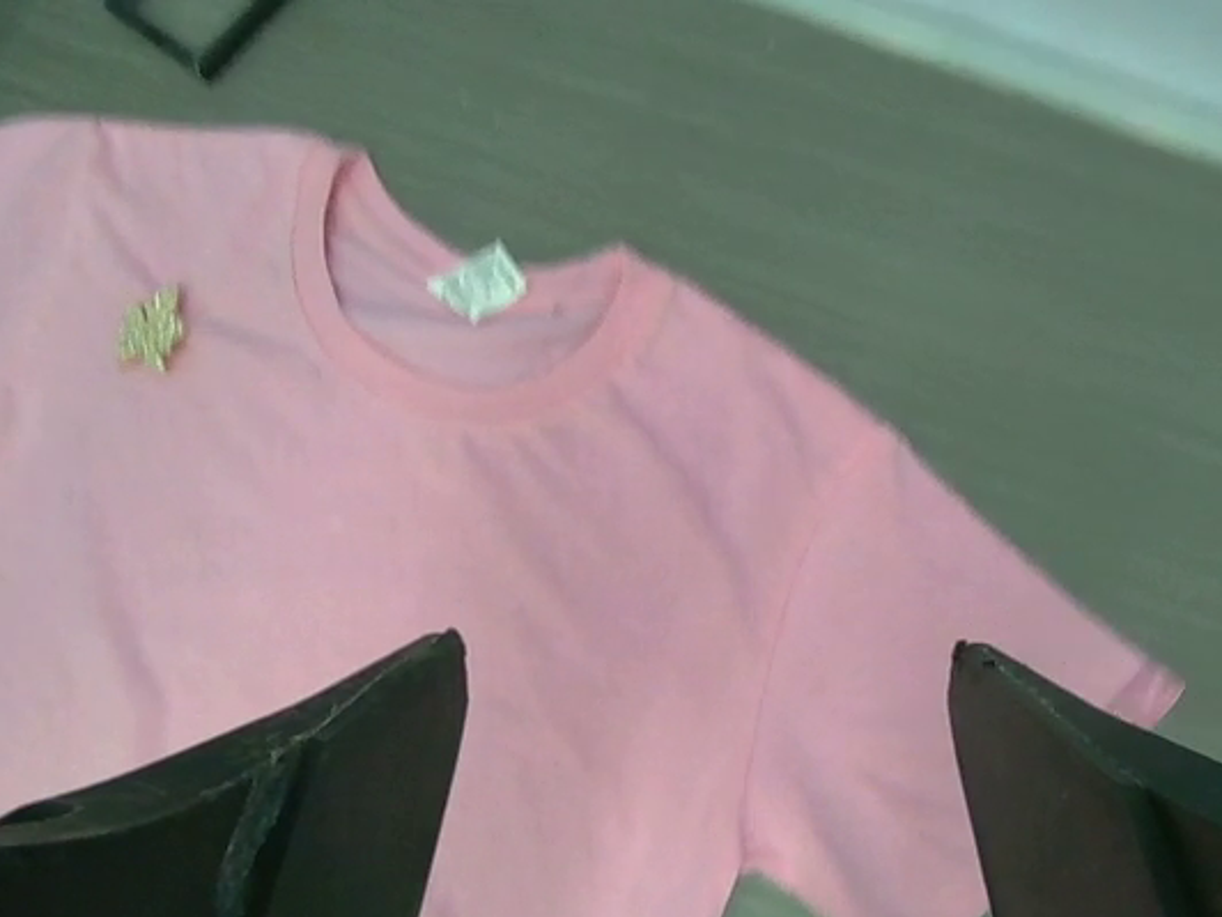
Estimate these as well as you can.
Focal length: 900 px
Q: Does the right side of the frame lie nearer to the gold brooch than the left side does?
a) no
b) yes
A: a
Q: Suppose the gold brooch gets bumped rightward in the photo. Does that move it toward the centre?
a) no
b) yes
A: b
